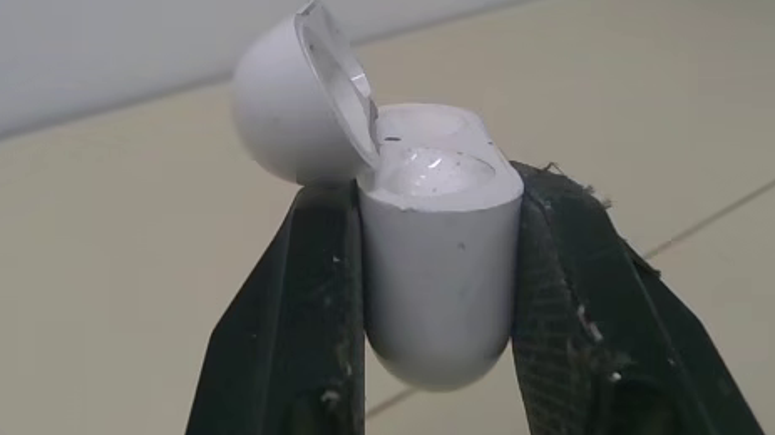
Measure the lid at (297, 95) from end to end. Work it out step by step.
Actual size ≈ 2.1 cm
Edges: (263, 35), (345, 179)
Size in the image = √((345 - 263)² + (179 - 35)²) = 166 px
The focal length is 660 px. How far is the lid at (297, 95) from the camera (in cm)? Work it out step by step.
Depth = focal length · actual size / size in the image = 660 · 2.1 / 166 = 8.3 cm
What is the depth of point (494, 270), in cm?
7.8
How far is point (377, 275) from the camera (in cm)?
8.0
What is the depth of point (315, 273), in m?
0.067
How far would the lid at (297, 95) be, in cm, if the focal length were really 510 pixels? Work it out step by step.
Depth = focal length · actual size / size in the image = 510 · 2.1 / 166 = 6.5 cm
